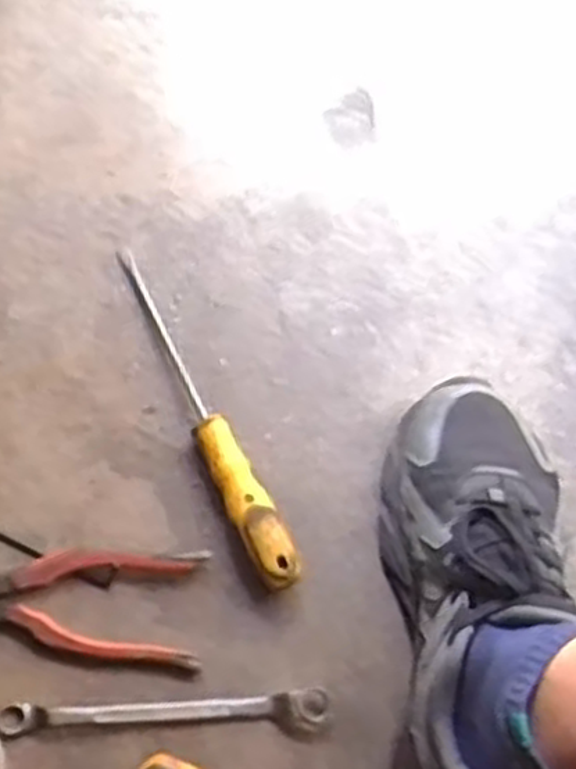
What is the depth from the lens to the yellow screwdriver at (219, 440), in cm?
64.7
